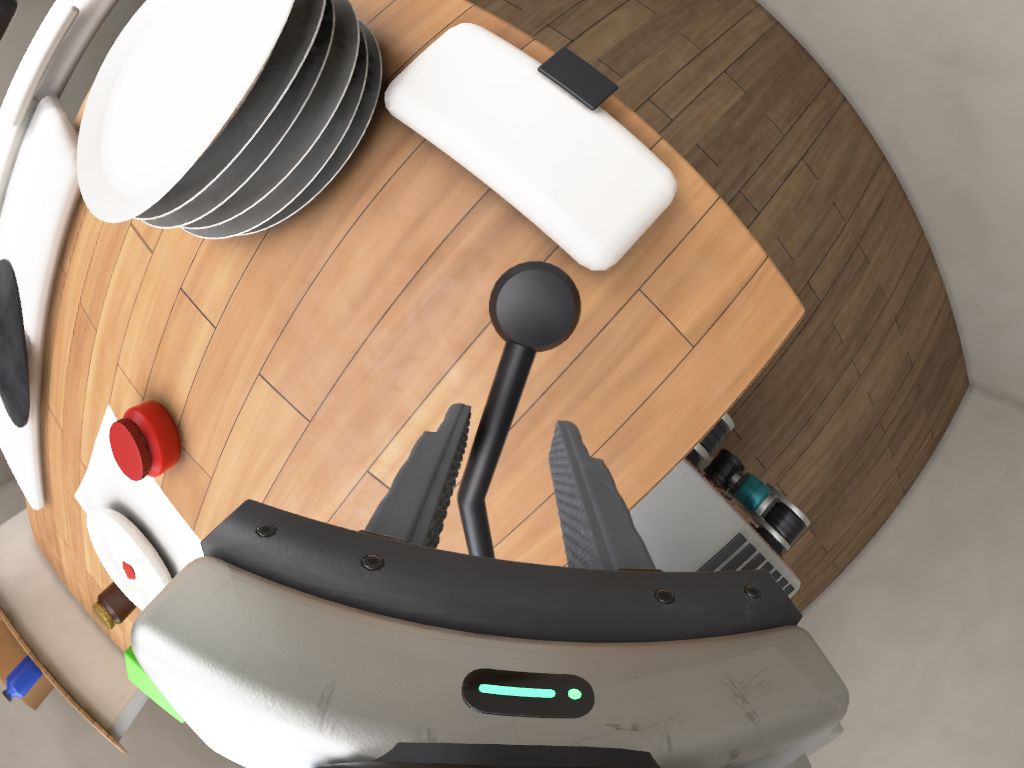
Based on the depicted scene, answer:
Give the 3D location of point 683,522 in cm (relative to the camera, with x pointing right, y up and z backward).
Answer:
(25.8, -20.9, -51.8)

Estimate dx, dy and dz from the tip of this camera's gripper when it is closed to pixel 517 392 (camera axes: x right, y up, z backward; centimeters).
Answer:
(0.3, 2.2, 1.9)

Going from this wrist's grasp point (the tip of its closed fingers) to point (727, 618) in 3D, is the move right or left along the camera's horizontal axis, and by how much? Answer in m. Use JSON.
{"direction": "right", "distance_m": 0.044}

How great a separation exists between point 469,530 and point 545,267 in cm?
14.6

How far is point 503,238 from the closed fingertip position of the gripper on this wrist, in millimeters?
194

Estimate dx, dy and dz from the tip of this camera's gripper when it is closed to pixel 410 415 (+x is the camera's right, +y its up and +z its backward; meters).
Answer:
(-0.097, -0.004, -0.158)

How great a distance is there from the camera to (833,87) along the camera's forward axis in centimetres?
81.2

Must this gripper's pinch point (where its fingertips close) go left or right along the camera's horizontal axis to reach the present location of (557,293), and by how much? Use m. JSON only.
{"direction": "right", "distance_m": 0.021}

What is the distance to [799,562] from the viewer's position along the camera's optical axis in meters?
1.322

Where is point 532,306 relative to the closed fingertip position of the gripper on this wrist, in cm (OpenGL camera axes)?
(1.0, 6.1, 3.5)

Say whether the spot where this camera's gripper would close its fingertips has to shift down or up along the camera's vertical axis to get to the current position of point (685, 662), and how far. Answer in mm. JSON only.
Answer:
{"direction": "down", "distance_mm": 21}

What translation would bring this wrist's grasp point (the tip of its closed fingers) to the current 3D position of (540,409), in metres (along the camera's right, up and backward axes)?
(0.027, 0.003, -0.155)

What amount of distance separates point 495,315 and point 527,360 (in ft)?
0.086

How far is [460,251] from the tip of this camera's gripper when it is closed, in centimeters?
19.2

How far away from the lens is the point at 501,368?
0.186 m

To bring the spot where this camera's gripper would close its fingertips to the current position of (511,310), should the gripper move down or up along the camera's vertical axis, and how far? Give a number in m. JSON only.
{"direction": "up", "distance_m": 0.060}

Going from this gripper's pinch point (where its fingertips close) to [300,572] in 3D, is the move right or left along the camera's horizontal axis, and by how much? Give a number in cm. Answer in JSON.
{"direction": "left", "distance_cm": 3.7}

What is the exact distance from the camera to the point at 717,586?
7.0 centimetres

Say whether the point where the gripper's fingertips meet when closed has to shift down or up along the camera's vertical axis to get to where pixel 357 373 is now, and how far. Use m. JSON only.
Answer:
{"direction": "up", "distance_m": 0.037}
